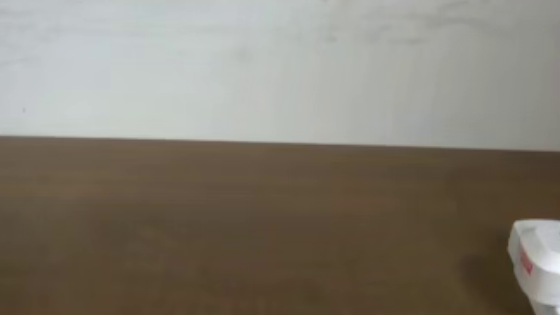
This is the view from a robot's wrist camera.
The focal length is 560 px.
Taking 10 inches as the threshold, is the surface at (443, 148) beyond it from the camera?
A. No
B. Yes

B

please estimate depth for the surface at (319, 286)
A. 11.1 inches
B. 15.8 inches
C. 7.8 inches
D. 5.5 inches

B

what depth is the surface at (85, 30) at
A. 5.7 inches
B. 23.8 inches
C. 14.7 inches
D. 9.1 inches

B

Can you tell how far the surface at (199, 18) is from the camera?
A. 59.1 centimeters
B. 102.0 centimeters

A

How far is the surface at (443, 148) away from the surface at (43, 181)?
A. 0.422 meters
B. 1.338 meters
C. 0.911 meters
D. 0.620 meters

A

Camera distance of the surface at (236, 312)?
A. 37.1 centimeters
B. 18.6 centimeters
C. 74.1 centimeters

A

